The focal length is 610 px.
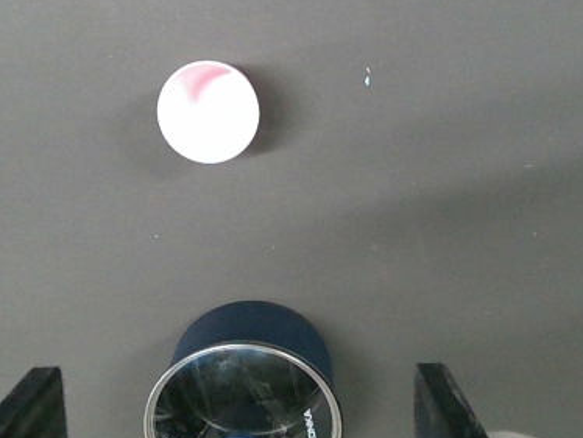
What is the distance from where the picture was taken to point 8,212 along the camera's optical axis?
21.97 inches

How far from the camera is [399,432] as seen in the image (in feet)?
2.090

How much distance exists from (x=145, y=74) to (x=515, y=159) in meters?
0.333

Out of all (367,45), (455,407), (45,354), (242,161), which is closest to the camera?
(455,407)

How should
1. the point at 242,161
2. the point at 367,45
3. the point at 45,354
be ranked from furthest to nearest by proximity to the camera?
the point at 45,354 → the point at 242,161 → the point at 367,45

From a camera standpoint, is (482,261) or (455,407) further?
(482,261)

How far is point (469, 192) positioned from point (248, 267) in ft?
0.704

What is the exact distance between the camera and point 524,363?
1.994ft

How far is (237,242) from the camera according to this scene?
56.6 cm

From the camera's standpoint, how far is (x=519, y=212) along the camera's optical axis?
1.816 ft

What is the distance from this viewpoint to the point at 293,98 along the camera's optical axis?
1.704 ft

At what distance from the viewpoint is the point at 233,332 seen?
0.533 m

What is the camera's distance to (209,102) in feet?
1.499

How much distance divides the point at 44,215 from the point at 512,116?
1.418ft

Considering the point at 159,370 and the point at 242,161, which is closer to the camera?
the point at 242,161

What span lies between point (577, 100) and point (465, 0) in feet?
0.433

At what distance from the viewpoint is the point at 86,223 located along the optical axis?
0.561m

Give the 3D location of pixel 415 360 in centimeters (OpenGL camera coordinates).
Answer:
(12.2, -13.9, -60.8)

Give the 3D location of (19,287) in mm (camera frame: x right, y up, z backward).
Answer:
(-264, -66, -584)

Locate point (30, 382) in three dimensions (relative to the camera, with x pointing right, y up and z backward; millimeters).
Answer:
(-60, -38, -140)

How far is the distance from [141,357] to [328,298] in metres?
0.197

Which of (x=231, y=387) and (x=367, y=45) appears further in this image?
(x=231, y=387)

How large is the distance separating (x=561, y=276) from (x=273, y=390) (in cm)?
28.8
